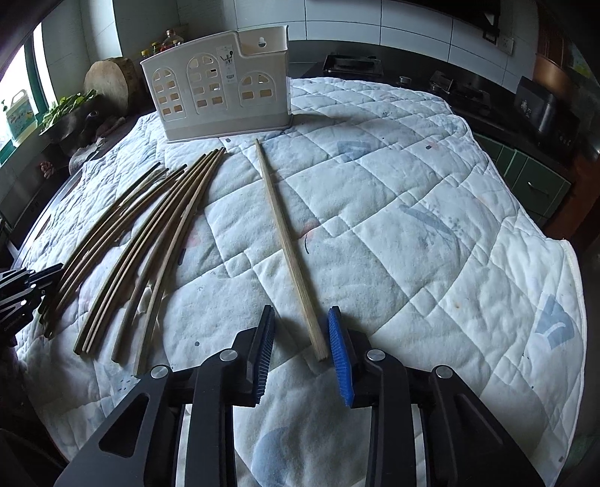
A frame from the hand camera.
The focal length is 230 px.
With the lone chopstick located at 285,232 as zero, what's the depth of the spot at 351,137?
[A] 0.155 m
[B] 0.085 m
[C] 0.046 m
[B]

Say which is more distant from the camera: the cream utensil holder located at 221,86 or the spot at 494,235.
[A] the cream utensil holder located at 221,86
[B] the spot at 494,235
[A]

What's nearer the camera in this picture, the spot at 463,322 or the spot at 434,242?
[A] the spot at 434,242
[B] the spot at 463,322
[B]

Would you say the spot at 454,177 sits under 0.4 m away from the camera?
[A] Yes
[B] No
[A]

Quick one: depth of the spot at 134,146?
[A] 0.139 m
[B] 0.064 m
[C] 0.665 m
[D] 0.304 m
[D]

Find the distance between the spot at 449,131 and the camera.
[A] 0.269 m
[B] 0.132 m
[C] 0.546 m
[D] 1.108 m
[A]

